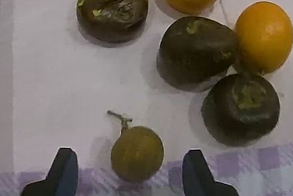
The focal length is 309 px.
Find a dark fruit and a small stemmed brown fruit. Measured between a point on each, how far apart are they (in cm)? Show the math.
Dark fruit: pixel (242, 108), depth ≈ 14.2 cm
Small stemmed brown fruit: pixel (137, 154), depth ≈ 13.4 cm
Difference in the image plane ≈ 5.4 cm
Depth difference = 14.2 - 13.4 = 0.8 cm
Distance = √(difference in the image plane² + depth difference²) = √(5.4² + 0.8²) = 5.5 cm
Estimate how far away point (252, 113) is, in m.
0.14
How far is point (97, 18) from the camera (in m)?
0.16
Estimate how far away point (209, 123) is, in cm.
16.0
